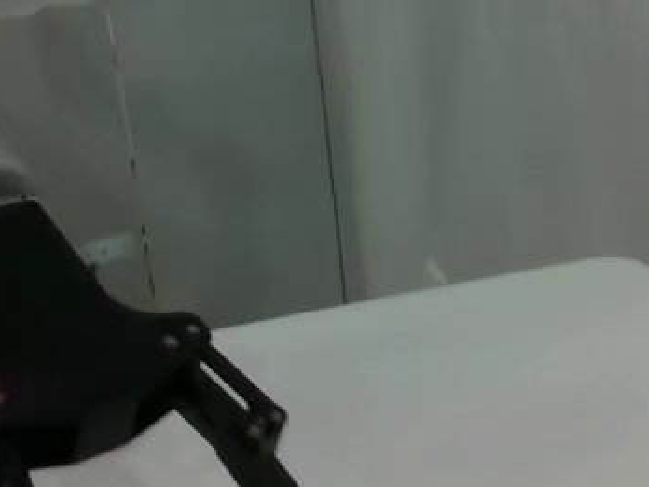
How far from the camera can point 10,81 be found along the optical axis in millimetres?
1670

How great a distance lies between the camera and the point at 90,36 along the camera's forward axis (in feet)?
5.491

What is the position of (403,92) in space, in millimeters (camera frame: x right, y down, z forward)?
(99, -188, 1392)

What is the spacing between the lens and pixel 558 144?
1.002 m

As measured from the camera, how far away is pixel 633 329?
2.344 feet

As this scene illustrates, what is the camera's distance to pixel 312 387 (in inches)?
26.45

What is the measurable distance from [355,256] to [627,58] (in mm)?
948

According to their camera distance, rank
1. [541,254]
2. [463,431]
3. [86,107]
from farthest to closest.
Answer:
[86,107] → [541,254] → [463,431]

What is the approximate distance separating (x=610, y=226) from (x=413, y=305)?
248 mm

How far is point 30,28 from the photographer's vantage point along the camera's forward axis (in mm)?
1653

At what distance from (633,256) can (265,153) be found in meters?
0.954

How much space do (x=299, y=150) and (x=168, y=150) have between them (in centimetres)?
20.6

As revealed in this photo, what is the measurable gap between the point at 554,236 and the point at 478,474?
51.0cm

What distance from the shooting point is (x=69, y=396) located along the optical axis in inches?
12.95

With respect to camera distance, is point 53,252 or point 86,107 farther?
point 86,107

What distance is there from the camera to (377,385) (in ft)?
2.192

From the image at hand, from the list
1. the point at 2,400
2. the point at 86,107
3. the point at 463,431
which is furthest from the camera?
the point at 86,107

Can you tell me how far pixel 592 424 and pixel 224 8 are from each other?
1.215 metres

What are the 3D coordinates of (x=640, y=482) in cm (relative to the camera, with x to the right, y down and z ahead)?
(15.3, 11.5, 55.3)

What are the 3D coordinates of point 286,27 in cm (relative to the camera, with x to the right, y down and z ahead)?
(-5.9, -33.3, 172.1)

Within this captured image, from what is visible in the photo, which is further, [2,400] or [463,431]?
[463,431]

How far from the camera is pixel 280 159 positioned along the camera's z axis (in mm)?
1797

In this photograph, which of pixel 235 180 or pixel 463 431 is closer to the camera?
pixel 463 431
